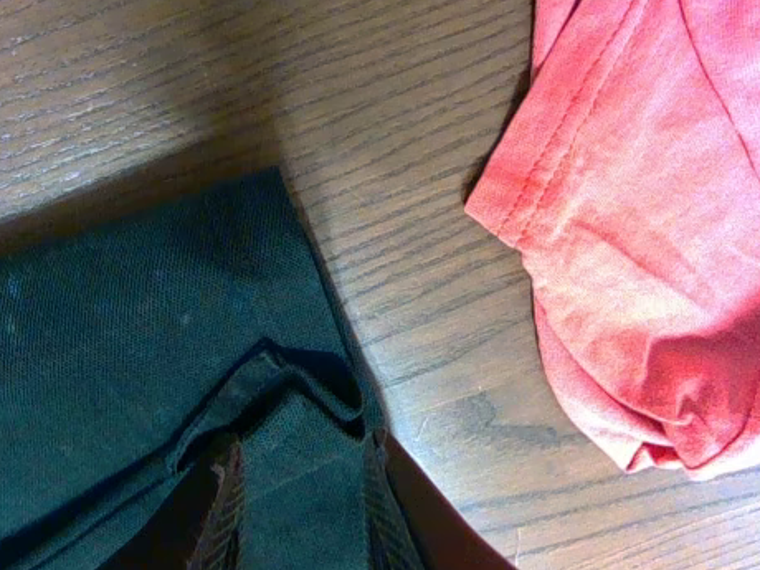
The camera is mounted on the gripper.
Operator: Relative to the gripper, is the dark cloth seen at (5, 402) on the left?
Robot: yes
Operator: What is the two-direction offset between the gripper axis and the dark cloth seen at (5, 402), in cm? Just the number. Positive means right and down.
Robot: -8.8, 2.9
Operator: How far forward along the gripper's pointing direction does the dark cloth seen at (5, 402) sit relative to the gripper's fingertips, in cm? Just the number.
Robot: 5.7
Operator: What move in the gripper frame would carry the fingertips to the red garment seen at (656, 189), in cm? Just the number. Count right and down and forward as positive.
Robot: 10.9, -2.8, 8.9
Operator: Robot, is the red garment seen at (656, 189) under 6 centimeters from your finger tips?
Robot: no
